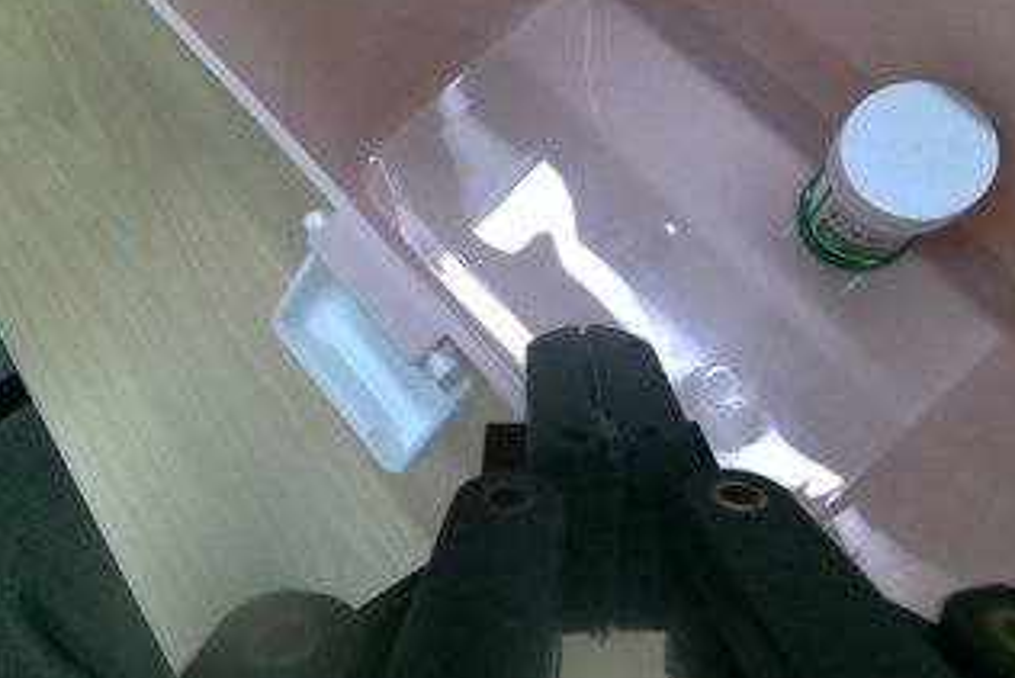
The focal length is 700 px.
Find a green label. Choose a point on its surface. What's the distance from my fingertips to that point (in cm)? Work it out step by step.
Where the fingertips would meet: at (577, 383), depth ≈ 11.2 cm
Green label: at (856, 236), depth ≈ 21.6 cm
Forward = object depth - fingertip depth = 21.6 - 11.2 = 10.4 cm
Right of the fingertips ≈ 9.5 cm
Down from the fingertips ≈ -4.0 cm
Total distance = √(forward² + right² + down²) = √(10.4² + 9.5² + (-4.0)²) = 14.6 cm
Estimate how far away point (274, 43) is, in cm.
20.1
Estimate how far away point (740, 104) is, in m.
0.255
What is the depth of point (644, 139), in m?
0.258
